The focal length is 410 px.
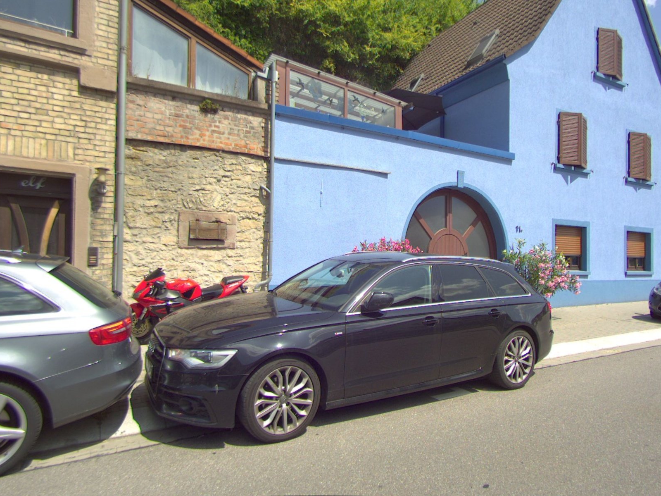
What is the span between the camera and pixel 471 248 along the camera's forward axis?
38.3 feet

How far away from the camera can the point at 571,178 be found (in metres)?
12.2

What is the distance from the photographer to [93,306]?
303 cm

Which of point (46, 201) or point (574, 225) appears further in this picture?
point (574, 225)

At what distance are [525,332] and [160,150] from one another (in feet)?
19.3

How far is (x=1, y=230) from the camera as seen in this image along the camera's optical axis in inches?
210

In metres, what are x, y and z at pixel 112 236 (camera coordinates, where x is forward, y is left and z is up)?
(6.01, 3.26, 0.17)

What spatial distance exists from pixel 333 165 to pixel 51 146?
4.68 m

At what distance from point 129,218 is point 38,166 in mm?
1393

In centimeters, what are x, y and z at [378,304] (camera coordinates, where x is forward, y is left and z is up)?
(364, -42, -48)

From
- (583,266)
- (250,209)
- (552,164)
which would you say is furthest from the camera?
(583,266)

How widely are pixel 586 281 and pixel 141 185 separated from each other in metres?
12.5

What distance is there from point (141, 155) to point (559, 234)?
11326 mm

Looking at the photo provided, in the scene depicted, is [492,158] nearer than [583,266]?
Yes

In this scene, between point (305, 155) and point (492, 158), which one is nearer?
point (305, 155)

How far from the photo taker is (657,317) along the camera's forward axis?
961cm

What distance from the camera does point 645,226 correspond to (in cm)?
1408

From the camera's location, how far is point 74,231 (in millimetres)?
5564

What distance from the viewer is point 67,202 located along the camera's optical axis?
554 cm

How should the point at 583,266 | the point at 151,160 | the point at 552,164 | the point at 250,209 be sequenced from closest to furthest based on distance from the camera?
the point at 151,160 → the point at 250,209 → the point at 552,164 → the point at 583,266

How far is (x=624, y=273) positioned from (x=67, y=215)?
15.4 m

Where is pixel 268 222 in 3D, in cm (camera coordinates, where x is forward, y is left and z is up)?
(739, 113, 45)

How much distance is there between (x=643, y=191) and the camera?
1408 centimetres
